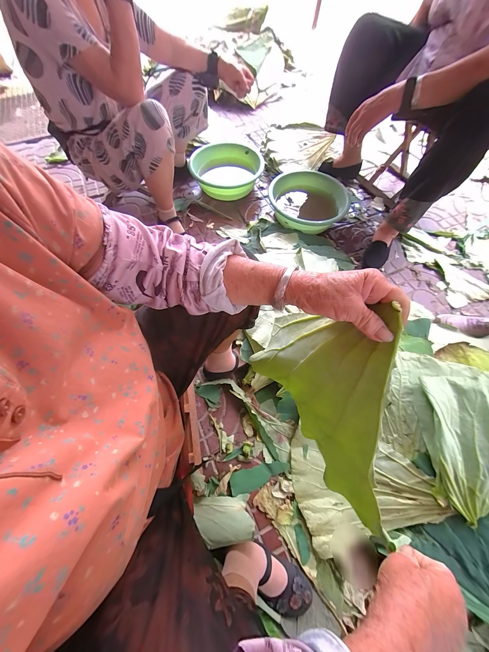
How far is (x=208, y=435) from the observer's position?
25.54 inches

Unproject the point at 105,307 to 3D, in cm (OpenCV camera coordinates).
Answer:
(-15.9, -2.1, 25.3)

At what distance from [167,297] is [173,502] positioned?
0.316 meters

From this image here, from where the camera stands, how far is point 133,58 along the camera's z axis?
1.856 ft

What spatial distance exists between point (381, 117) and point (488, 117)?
0.250 m

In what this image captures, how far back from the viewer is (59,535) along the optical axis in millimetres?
135

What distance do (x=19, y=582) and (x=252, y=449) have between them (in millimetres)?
586

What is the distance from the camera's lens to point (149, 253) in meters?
0.289

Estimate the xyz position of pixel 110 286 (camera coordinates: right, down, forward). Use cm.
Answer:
(-16.3, -4.8, 26.9)

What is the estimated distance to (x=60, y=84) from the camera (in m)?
0.643

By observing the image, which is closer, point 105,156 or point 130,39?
point 130,39

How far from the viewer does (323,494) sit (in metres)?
0.585

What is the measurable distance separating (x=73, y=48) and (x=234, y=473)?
1141 millimetres

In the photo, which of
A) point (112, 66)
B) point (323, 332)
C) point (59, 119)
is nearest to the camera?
point (323, 332)

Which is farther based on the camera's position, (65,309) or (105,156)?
(105,156)

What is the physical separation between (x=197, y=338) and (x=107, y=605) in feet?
1.046

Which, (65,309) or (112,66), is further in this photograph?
(112,66)

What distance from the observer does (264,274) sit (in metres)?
0.270

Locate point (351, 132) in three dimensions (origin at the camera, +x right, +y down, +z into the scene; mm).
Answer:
(346, -626, 719)

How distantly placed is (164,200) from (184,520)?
92.2cm

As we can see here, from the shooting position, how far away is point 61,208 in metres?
0.203

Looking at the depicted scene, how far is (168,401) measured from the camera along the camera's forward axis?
1.127 feet

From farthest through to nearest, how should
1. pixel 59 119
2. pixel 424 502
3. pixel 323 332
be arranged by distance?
pixel 59 119, pixel 424 502, pixel 323 332
